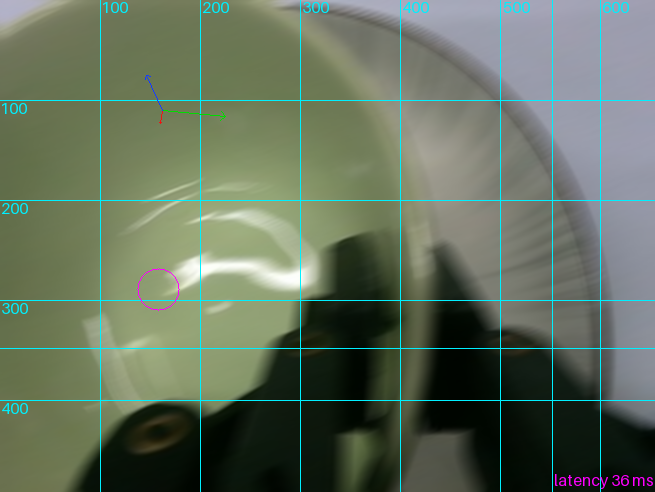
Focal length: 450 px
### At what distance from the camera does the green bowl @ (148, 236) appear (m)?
0.12 m

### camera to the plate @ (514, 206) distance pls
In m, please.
0.11 m

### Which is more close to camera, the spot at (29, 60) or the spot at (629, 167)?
the spot at (29, 60)

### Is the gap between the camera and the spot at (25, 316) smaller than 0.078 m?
no

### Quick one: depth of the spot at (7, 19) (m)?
0.20 m

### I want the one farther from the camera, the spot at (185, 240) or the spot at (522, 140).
the spot at (185, 240)

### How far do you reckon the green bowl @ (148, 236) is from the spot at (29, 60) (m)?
0.05 m

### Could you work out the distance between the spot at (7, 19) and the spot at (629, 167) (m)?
0.26 m

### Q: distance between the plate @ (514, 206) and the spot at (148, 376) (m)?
0.10 m

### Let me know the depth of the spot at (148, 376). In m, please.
0.12 m

